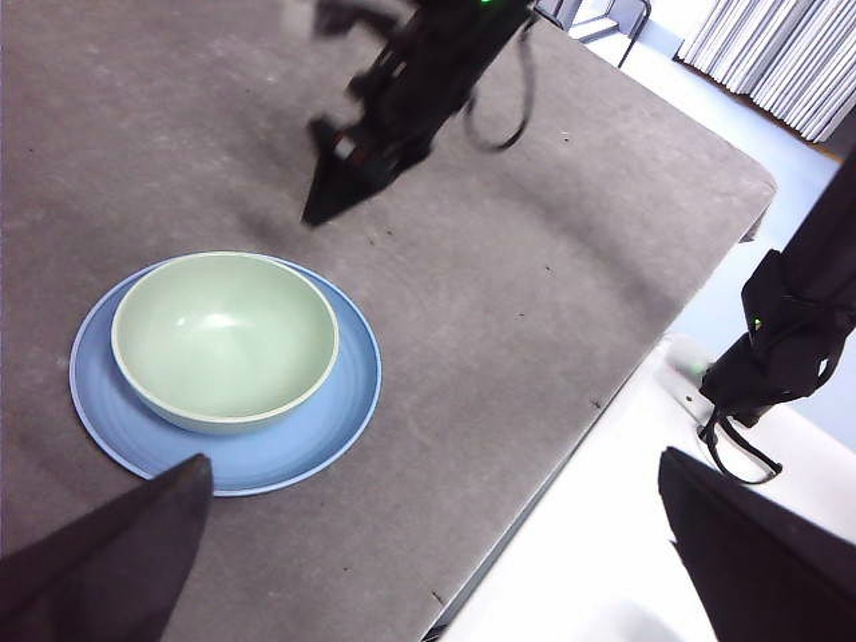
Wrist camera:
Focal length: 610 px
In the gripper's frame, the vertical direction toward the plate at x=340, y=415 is down.
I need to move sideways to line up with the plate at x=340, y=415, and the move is 7.1 cm left.
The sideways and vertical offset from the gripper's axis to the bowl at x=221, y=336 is 16.0 cm left and 9.5 cm down.
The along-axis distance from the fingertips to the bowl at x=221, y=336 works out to 30.9 cm.
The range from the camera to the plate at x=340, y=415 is 43.5 cm.
